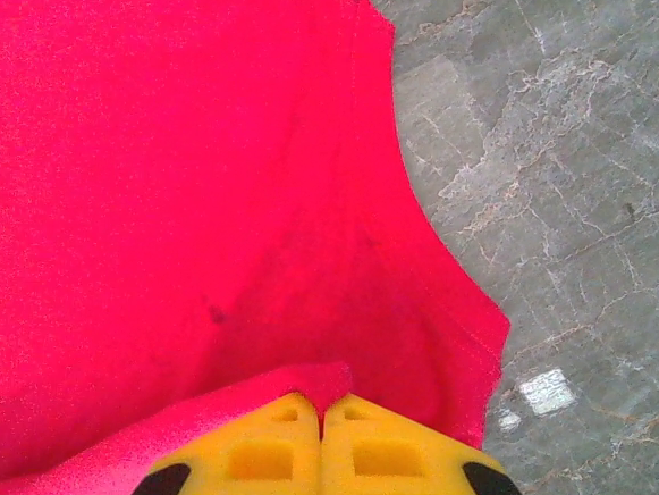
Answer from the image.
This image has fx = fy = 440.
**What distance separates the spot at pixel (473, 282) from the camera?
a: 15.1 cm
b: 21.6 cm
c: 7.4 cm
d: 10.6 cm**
b

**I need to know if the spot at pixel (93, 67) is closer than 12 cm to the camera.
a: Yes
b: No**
b

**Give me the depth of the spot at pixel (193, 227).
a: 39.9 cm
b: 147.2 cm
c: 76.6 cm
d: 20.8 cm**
d

